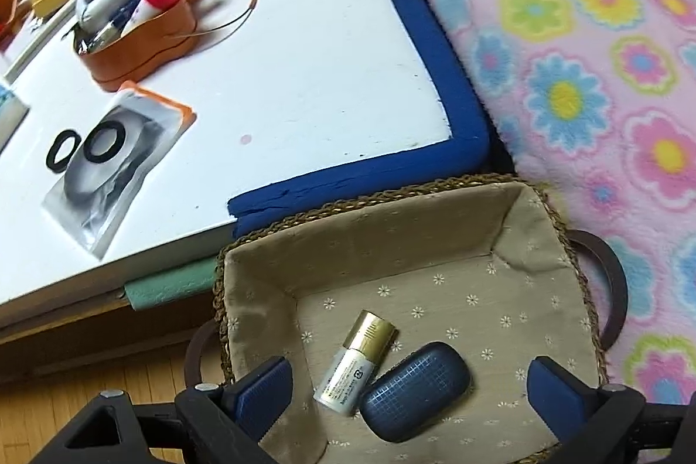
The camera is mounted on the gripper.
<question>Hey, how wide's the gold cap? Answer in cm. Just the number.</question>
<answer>3.0</answer>
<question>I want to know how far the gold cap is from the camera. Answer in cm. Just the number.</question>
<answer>32.6</answer>
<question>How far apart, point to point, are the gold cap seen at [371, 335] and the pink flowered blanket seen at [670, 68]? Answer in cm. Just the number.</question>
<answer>30.1</answer>
